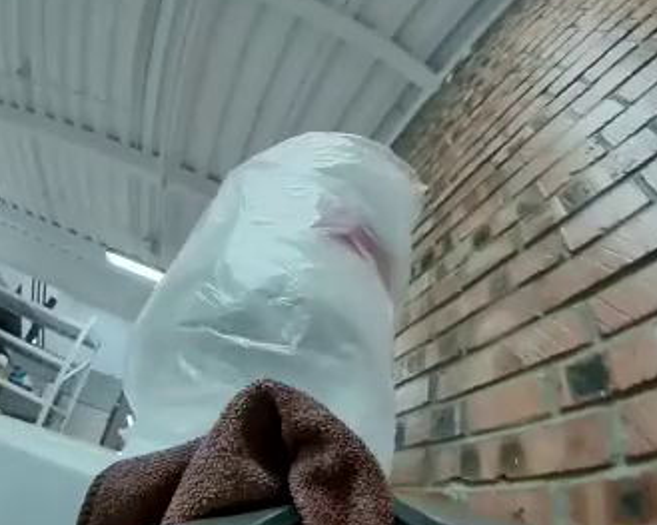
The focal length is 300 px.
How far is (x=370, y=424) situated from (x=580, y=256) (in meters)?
0.315

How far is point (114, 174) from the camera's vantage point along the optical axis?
252.9 cm

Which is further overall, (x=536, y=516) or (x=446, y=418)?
(x=446, y=418)

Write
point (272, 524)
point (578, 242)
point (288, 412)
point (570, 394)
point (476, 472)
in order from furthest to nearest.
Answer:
1. point (578, 242)
2. point (476, 472)
3. point (570, 394)
4. point (288, 412)
5. point (272, 524)

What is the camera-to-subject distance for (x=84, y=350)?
3.039 meters

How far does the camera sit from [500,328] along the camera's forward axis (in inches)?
14.10

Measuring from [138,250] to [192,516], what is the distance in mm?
3836

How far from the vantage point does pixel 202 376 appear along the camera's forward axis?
17.4 cm

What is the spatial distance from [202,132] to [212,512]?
8.450ft

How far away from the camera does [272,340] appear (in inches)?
7.31

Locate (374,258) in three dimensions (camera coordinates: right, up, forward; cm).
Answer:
(4.2, 0.4, 27.7)

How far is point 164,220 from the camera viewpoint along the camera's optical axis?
9.393 feet

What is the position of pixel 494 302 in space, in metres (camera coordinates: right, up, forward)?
(0.237, -0.048, 0.395)

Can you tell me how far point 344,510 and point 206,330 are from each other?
0.496 ft

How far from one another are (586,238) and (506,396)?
0.705 ft

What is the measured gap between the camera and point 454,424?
0.335 meters

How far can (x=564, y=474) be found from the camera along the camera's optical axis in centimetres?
18.0

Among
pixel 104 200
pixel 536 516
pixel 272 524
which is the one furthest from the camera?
pixel 104 200

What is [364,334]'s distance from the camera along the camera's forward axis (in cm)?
22.3

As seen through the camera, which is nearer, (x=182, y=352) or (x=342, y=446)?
(x=342, y=446)

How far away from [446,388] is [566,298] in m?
0.204

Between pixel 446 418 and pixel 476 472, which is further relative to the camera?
pixel 446 418

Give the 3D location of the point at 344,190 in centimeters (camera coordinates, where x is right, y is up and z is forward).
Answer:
(1.6, 7.4, 31.7)
